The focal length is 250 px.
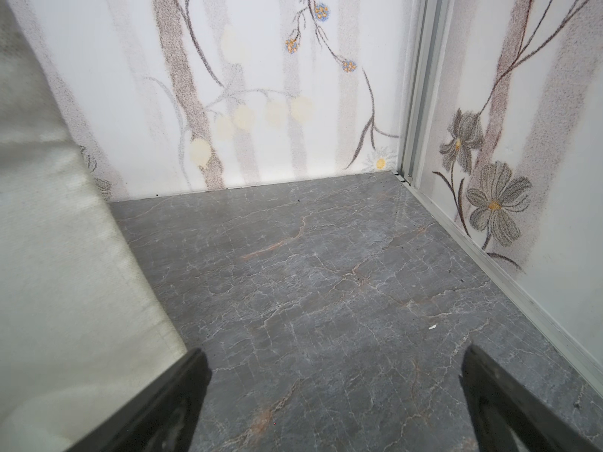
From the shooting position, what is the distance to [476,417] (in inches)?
3.19

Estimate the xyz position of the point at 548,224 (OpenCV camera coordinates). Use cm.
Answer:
(28.2, -0.1, 26.0)

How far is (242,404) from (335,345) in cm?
8.2

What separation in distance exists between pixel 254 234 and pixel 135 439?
29.0 cm

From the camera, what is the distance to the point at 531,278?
0.290 meters

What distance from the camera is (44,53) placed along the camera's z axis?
1.253ft

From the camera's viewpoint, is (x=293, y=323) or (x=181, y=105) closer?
(x=293, y=323)

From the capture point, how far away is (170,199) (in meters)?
0.442

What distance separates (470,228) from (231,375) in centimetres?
38.5

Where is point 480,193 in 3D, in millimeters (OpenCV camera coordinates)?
(267, -45, 352)

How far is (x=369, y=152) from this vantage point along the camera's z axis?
50.7cm

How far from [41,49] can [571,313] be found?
729 mm

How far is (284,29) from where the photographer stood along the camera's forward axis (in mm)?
390

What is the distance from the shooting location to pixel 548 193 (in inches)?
10.03

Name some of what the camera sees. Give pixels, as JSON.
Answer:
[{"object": "pouch", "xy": [41, 234]}]

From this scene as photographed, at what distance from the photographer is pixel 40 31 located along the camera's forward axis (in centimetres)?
37.1

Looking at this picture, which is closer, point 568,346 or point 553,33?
point 553,33

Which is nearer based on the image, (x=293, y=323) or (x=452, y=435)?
(x=452, y=435)
